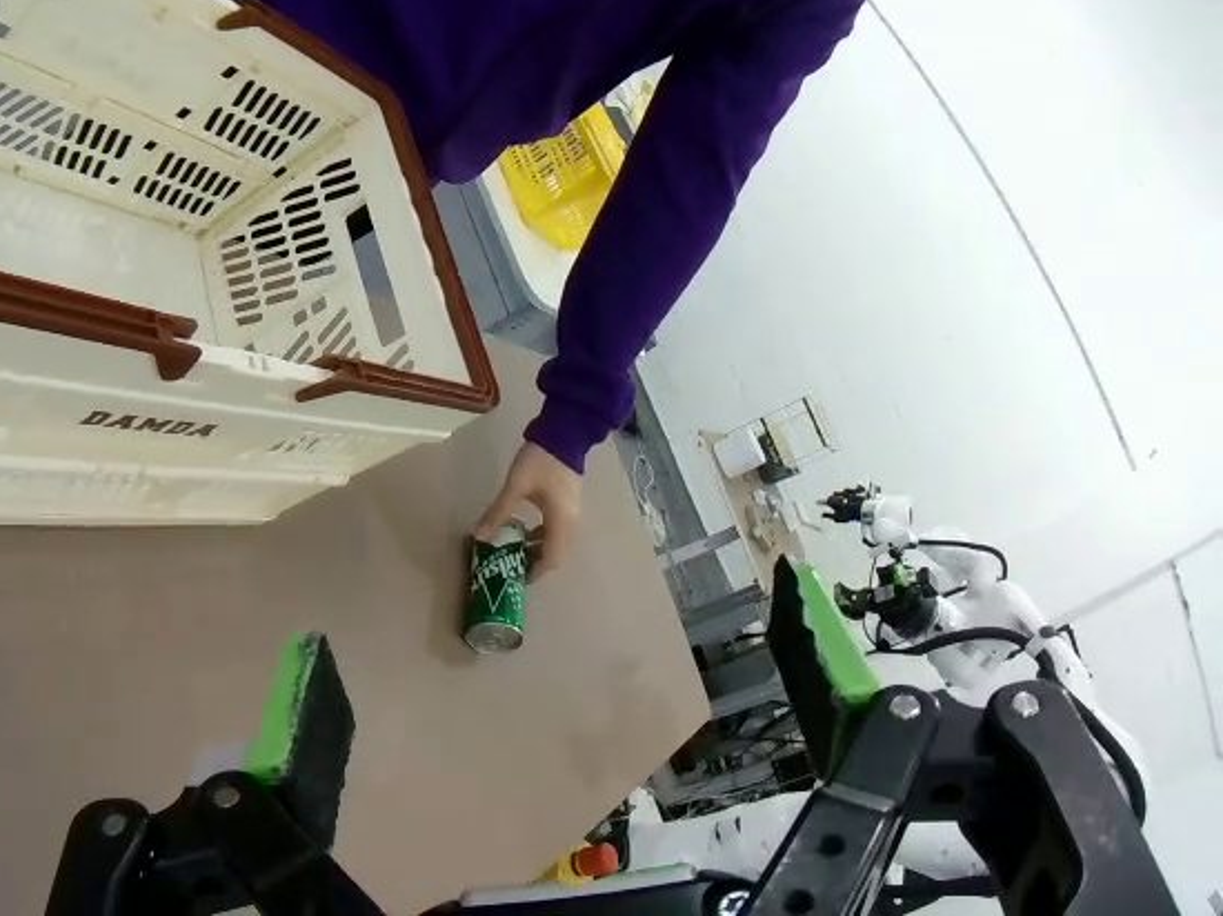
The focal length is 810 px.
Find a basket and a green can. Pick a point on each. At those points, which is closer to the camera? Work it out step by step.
Basket: pixel (127, 265), depth ≈ 52.8 cm
Green can: pixel (494, 621), depth ≈ 67.2 cm
Compare the depths: 52.8 < 67.2
Closer to the camera: basket
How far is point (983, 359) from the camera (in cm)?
362.1
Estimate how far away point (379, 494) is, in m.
0.683
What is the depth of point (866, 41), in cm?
383.8
